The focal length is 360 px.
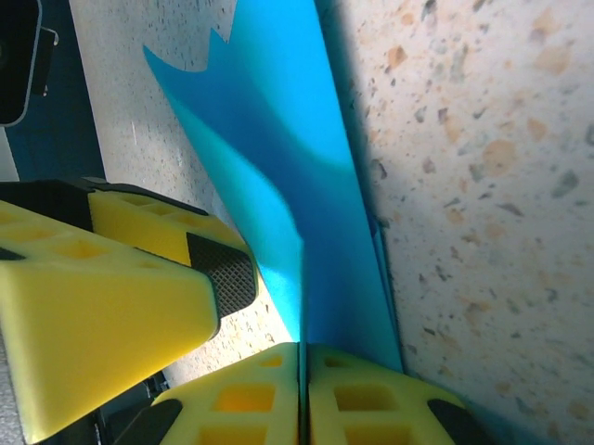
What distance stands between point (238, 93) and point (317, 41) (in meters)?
0.042

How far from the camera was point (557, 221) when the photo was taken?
0.045 metres

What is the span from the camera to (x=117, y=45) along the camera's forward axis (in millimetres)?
269

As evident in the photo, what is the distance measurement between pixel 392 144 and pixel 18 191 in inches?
4.64

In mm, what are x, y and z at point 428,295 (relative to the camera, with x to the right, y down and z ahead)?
(23, 12, 66)

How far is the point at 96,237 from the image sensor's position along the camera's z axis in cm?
8.4

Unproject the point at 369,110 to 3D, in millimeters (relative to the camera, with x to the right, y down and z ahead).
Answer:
(13, -22, 68)

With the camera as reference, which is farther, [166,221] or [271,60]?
[166,221]

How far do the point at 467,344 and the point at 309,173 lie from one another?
0.153ft

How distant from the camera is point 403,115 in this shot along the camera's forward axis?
62mm

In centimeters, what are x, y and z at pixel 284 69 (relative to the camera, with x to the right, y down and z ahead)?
(-0.3, -3.6, 8.3)

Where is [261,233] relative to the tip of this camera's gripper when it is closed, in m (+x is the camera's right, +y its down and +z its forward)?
(-0.012, -0.033, 0.011)

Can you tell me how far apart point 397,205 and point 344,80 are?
0.027m

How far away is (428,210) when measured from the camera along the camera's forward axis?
0.062m

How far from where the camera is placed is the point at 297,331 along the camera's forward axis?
0.102 m

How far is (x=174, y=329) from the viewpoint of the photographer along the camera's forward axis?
0.256 ft

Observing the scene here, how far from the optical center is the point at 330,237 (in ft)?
0.269

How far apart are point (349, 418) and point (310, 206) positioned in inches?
1.78

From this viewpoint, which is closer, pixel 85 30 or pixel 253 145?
pixel 253 145

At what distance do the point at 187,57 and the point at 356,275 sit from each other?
119mm

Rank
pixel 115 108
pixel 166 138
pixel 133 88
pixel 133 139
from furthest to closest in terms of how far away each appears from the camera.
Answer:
pixel 115 108 → pixel 133 139 → pixel 133 88 → pixel 166 138

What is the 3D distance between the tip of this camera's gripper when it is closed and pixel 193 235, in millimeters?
47

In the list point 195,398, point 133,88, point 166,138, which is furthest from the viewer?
point 133,88

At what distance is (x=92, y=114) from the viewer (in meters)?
0.562

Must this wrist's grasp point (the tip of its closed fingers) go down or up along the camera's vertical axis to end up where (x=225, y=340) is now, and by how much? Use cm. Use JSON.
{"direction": "down", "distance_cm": 2.3}

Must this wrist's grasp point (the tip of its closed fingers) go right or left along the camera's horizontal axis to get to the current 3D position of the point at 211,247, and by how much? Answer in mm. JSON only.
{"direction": "left", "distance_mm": 27}

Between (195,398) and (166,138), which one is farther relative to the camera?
(166,138)
